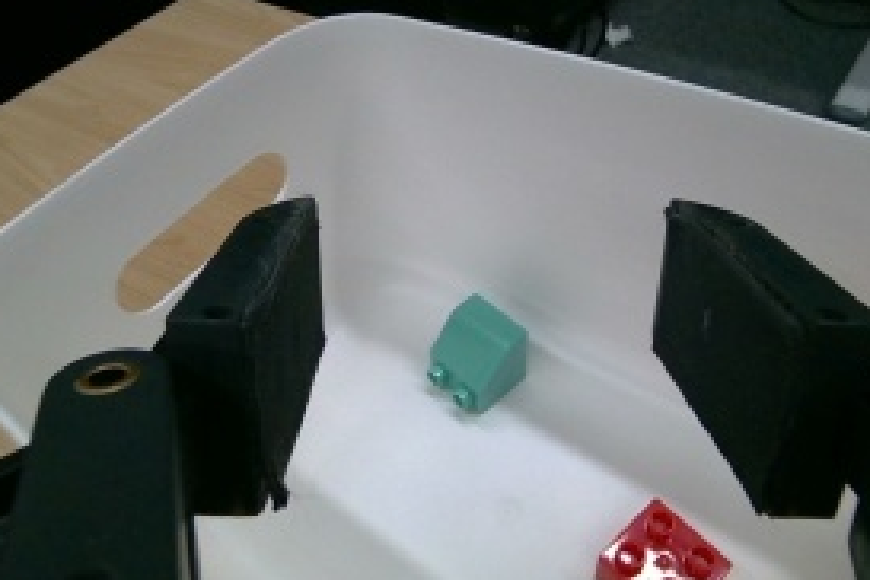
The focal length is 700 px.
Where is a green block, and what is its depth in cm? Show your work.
Position in the image: (479, 355)
Opposite edges: (448, 390), (511, 318)
Span in pixels = √((511 - 448)² + (390 - 318)²) = 96 px
Actual span ≈ 4.1 cm
Depth = focal length · actual span / span in pixels = 700 · 4.1 / 96 = 29.9 cm
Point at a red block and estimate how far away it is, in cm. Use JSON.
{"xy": [661, 568], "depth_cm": 22.9}
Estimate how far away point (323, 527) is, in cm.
27.2
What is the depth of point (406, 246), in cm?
33.5
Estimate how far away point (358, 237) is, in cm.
32.7
